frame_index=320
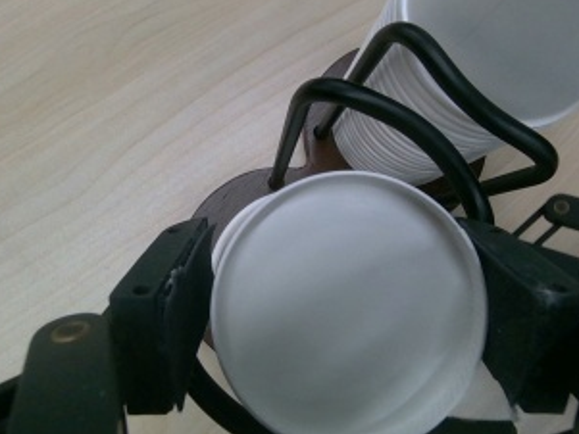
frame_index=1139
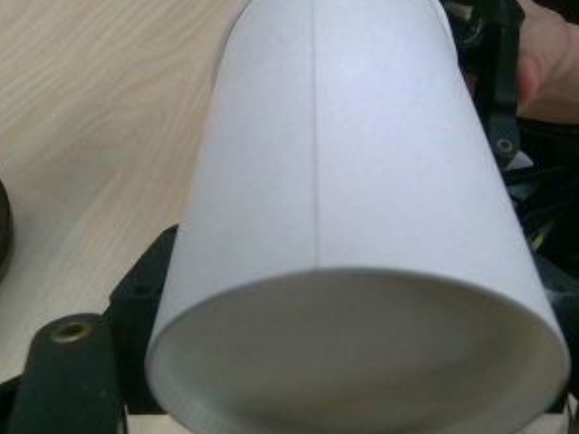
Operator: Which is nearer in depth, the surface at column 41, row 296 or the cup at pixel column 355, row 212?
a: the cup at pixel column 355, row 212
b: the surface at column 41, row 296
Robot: a
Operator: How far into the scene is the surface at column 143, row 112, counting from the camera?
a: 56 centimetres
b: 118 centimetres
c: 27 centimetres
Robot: c
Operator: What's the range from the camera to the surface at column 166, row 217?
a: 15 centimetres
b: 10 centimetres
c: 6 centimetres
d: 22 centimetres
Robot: d
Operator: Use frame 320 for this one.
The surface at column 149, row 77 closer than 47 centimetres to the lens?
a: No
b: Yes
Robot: b
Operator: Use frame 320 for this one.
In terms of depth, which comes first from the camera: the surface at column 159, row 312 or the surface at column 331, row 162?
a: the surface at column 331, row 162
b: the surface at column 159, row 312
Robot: b
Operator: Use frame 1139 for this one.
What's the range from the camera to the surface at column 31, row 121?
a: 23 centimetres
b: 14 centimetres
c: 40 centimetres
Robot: a
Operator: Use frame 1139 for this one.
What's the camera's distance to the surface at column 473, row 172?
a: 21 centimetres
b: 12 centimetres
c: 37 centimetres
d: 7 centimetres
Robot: d
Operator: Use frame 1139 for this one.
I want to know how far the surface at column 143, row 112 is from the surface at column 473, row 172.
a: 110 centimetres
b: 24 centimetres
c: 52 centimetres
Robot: b
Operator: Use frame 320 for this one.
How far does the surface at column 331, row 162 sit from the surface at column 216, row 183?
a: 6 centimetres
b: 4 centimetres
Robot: a
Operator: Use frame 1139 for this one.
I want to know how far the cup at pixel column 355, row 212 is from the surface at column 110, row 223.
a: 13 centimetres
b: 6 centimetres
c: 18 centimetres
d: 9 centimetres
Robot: c
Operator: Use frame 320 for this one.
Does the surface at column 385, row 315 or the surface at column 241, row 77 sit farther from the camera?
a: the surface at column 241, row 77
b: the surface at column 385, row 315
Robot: a
